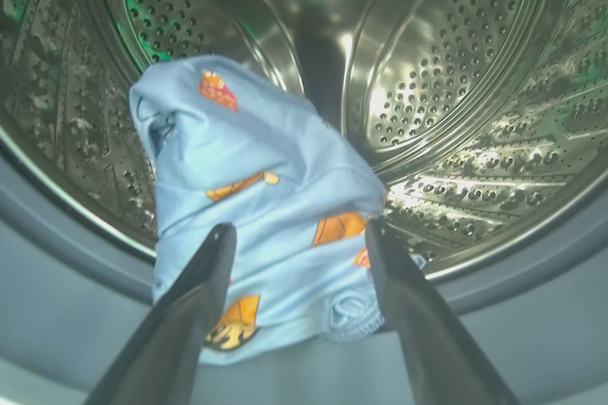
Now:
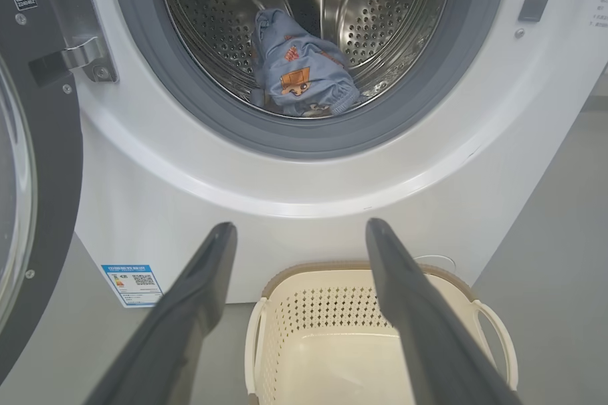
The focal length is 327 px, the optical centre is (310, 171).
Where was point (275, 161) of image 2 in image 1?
out of view
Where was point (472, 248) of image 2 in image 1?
out of view
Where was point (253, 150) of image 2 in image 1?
out of view
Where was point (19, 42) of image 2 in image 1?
out of view
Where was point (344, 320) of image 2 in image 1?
out of view
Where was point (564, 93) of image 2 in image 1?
out of view
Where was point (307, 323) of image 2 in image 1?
out of view
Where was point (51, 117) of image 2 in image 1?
out of view
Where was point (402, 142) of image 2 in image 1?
out of view
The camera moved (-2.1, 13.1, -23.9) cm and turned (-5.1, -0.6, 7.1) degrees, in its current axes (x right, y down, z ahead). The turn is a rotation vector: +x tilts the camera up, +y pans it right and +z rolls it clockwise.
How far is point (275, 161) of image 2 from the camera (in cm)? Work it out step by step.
Same point in image 1: out of view, so can't triangulate
Estimated depth ≈ 36.4 cm
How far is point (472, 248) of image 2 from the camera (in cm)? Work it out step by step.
Same point in image 1: out of view, so can't triangulate
Estimated depth ≈ 46.2 cm
